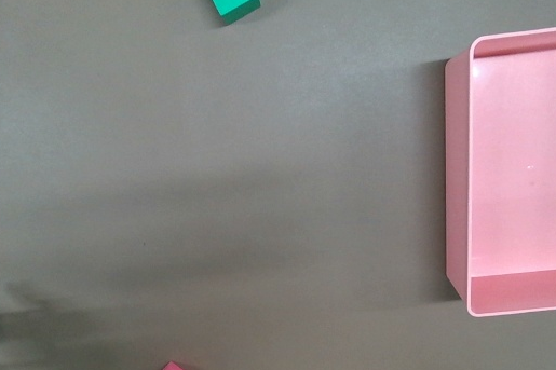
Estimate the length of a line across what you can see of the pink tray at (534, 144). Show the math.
Real size ≈ 32.6 cm
Edges: (534, 31), (534, 310)
Apparent size = 310 − 31 = 279 px
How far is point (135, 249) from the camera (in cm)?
61.0
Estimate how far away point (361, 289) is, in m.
0.620
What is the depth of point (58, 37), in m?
0.532
